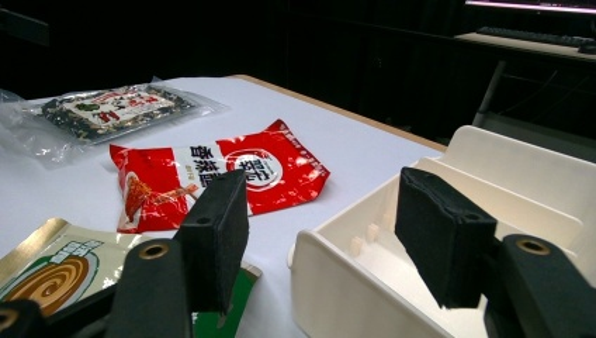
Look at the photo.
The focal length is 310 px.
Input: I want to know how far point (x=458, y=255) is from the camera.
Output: about 7.1 cm
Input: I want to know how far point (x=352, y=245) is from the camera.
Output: about 25.0 cm
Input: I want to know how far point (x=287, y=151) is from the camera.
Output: about 39.0 cm
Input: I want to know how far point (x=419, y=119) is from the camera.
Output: about 216.0 cm
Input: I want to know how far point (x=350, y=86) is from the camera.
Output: about 166.0 cm
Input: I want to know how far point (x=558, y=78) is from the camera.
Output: about 154.0 cm
